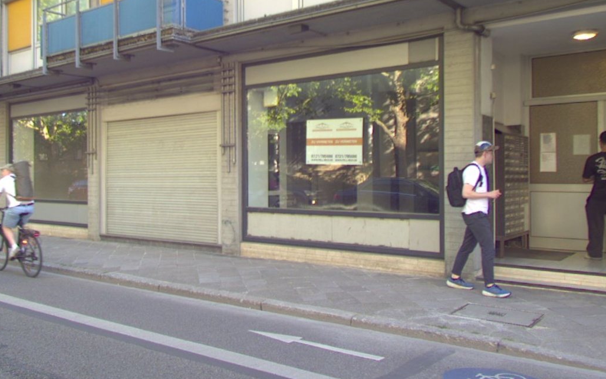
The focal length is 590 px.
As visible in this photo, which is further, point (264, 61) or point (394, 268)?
point (264, 61)

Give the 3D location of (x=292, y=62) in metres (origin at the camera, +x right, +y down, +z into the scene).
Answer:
(-0.19, -2.03, 9.78)

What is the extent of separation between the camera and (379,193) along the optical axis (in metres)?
15.0

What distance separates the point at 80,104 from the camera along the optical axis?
42.5 feet

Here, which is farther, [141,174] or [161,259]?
[141,174]

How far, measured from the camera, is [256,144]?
1065 centimetres

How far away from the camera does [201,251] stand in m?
10.9

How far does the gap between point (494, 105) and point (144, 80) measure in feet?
22.0

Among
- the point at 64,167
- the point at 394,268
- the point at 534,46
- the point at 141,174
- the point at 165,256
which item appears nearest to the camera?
the point at 394,268

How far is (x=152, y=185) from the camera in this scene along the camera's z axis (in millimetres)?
11711

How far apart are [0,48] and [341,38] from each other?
1030cm

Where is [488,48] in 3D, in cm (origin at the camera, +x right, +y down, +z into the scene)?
(249, -189, 850)

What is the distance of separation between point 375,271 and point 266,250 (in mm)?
2045

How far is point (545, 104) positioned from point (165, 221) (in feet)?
23.0

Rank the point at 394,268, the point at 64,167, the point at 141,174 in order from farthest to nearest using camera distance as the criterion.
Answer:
the point at 64,167, the point at 141,174, the point at 394,268

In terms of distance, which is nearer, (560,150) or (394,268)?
(394,268)

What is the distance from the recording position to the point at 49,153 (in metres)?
20.1

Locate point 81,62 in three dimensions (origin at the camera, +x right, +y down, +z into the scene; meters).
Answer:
(-4.21, -2.34, 10.65)

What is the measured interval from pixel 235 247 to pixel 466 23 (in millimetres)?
5106

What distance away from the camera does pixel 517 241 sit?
10.2 metres

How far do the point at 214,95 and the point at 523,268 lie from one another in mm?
5752

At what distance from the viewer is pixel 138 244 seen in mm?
11860

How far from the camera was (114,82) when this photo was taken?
478 inches
